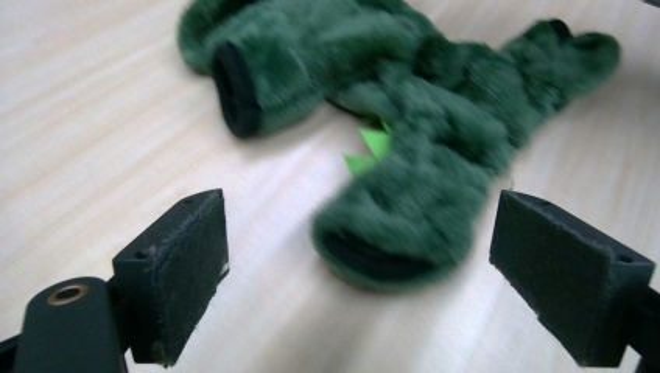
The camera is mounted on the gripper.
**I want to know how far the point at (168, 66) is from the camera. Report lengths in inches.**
8.6 inches

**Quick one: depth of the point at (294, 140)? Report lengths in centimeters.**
19.4 centimeters

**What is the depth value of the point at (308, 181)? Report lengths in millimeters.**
181 millimeters

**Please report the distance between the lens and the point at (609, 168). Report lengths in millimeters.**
199 millimeters

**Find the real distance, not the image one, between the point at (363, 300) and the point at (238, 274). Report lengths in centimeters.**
5.8 centimeters

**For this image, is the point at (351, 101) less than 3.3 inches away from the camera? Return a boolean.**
False

